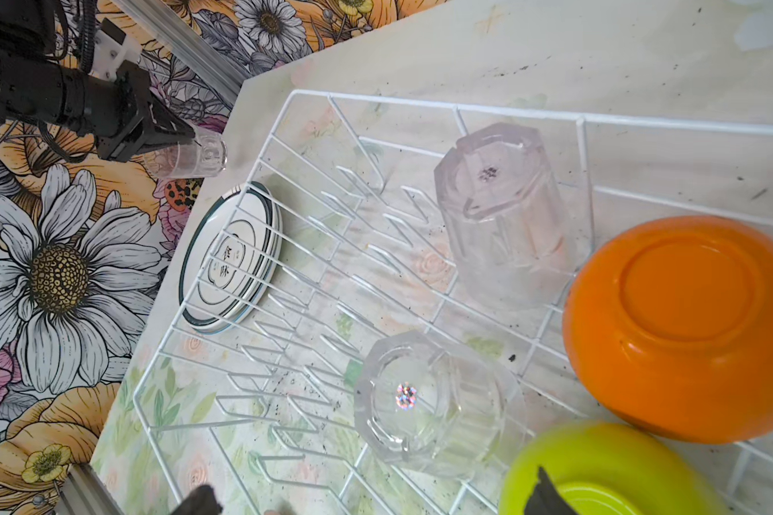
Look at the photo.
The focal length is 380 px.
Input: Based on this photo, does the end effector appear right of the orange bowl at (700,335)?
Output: No.
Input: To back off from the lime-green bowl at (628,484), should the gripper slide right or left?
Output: left
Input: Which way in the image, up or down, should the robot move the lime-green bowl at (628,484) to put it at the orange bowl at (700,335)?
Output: up
